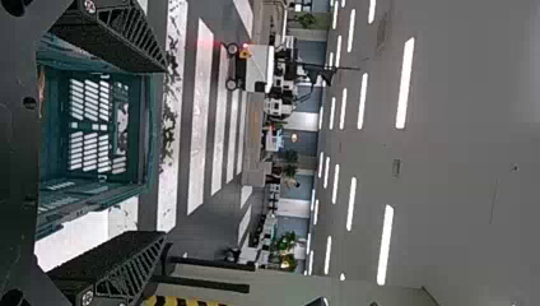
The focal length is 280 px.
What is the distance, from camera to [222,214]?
197.18 inches

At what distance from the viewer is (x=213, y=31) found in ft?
11.728

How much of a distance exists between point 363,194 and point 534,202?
12.847ft

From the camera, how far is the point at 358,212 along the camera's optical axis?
583.8 cm

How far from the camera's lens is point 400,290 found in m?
2.924

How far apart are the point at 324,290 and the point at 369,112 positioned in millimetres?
3922

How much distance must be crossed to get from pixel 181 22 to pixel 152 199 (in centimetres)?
165.9

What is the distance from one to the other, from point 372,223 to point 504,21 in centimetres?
357.3

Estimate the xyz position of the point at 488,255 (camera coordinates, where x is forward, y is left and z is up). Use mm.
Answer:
(2072, -1653, -788)

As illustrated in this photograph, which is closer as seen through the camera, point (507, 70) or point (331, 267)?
point (507, 70)

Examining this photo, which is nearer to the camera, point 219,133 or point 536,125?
point 536,125

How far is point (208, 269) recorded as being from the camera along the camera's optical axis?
3088mm

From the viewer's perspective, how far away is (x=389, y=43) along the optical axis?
4893 mm

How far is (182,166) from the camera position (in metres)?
2.956

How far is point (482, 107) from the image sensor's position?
2.308 metres

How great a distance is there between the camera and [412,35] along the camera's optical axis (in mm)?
3925

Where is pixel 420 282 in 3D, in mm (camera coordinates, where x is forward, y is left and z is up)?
(3021, -1664, -1444)

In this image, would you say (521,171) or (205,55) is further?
(205,55)

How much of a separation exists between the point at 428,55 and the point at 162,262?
3.807 meters

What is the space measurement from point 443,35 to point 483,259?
2351 millimetres

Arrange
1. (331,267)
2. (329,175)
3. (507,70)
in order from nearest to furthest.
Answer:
(507,70) < (331,267) < (329,175)

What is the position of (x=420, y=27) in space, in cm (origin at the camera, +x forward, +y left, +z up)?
(366.7, -201.9, 166.6)

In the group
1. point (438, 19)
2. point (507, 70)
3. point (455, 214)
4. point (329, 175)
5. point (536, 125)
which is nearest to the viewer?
point (536, 125)
